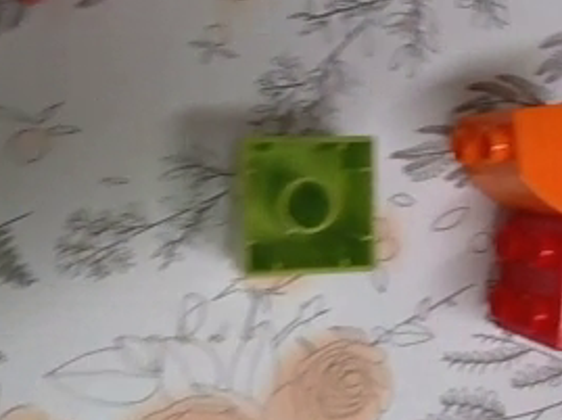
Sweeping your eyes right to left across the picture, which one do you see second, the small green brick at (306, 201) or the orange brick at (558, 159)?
The small green brick
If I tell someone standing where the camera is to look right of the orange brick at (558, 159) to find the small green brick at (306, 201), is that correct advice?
No
